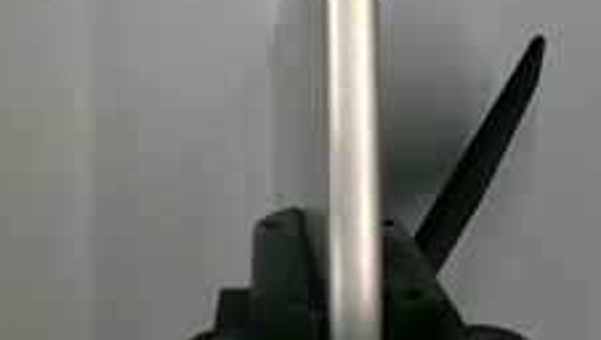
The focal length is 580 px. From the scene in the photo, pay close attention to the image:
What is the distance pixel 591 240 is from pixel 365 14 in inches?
7.48

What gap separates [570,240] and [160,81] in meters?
0.169

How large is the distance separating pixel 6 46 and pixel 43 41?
0.048ft

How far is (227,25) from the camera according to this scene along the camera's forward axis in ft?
0.728

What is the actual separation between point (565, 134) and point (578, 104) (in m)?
0.012

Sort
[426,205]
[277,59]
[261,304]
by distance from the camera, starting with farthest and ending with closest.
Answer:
[426,205]
[277,59]
[261,304]

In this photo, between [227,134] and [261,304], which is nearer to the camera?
[261,304]

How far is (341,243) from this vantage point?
7.4 cm

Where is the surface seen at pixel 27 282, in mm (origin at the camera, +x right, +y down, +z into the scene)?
(-107, 44, 218)

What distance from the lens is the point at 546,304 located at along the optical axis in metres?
0.227

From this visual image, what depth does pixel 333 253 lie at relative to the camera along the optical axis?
0.074m

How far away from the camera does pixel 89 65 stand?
0.220 metres

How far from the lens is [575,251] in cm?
22.7

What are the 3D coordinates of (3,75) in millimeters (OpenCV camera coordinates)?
(-113, -36, 219)

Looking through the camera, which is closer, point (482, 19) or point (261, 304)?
point (261, 304)

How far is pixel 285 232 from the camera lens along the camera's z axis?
0.356 ft

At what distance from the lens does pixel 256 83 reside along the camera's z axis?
0.729 ft

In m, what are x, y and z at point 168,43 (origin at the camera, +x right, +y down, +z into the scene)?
(-0.050, -0.047, 0.221)

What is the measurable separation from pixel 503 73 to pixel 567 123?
1.25 inches

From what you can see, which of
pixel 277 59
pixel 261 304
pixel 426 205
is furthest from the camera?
pixel 426 205

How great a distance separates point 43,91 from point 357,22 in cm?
17.8

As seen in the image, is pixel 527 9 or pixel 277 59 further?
pixel 527 9

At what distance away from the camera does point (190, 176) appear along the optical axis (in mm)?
221
